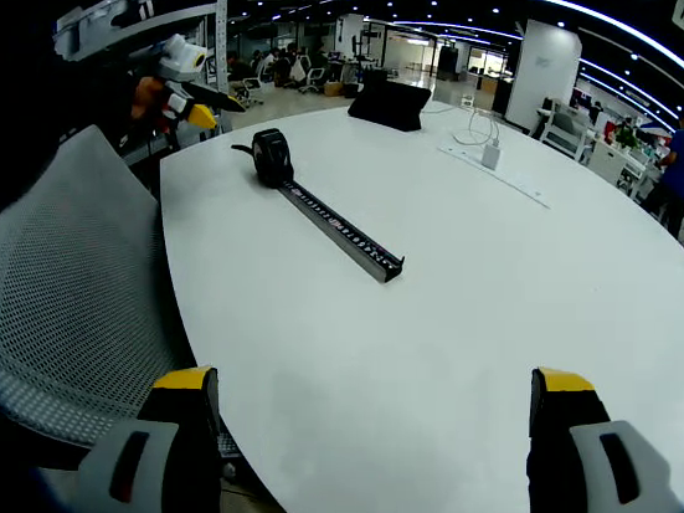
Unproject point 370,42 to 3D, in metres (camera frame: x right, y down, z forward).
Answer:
(0.517, -4.830, 4.512)

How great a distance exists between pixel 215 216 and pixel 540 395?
0.405 m

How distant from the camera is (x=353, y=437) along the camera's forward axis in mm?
163

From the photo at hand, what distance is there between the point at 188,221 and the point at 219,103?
216 mm

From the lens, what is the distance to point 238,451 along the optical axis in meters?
0.154

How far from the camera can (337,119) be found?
0.697 meters

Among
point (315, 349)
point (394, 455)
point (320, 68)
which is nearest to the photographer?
point (394, 455)

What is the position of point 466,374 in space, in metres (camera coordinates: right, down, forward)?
(0.105, 0.104, 0.194)

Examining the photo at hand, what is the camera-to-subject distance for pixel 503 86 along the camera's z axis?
390.0cm

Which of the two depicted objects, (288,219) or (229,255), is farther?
(288,219)

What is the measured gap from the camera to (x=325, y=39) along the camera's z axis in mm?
4541

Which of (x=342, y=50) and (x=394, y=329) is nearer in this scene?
(x=394, y=329)

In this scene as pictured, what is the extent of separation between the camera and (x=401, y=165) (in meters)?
0.472

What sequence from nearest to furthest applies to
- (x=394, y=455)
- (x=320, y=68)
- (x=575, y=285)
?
(x=394, y=455) → (x=575, y=285) → (x=320, y=68)

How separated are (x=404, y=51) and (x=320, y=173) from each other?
6.247m

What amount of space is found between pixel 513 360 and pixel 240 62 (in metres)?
5.153

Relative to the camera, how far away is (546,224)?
0.353 m

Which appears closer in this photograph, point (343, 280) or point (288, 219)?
point (343, 280)

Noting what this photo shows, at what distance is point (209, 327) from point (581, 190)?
0.848m

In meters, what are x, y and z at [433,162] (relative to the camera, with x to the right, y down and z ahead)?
(0.186, -0.194, 0.493)

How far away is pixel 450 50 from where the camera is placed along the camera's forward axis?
13.816 feet

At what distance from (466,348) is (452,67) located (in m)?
6.481

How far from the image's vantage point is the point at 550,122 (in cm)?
192.3
